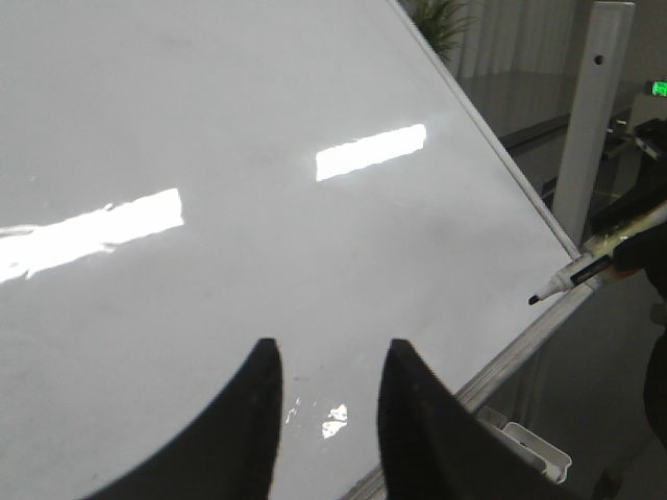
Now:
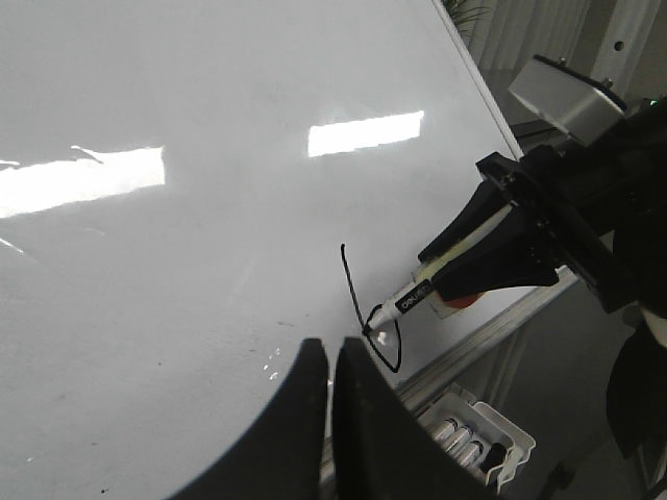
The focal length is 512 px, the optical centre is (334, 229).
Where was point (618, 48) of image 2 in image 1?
[599, 62]
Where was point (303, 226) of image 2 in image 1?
[309, 277]
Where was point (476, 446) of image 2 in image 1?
hidden
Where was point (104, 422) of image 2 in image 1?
hidden
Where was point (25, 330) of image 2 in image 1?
[54, 418]
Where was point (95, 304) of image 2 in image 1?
[116, 383]
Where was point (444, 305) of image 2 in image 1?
moved
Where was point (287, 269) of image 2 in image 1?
[296, 322]
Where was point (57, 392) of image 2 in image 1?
[89, 474]
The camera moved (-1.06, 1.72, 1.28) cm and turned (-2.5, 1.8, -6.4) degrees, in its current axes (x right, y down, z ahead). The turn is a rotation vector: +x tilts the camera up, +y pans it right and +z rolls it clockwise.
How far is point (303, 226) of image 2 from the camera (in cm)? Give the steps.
Same point in image 1: (309, 277)
Lens distortion: small
With the camera's turn undone = (309, 277) rotated by (2.5, -1.8, 6.4) degrees = (289, 251)
Shift in y = 251 - 226 = 25 px
Pixels from centre = 251 - 229 = 22 px
Depth = (focal length × move down - pixels from centre × move ahead) / shift = (512 × 1.72 - 22 × 1.28) / 25 = (880.64 - 28.16) / 25 = 852.48 / 25 = 34.1 cm
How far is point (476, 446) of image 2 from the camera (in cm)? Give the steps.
Same point in image 1: hidden, so can't triangulate
Depth ≈ 51.7 cm
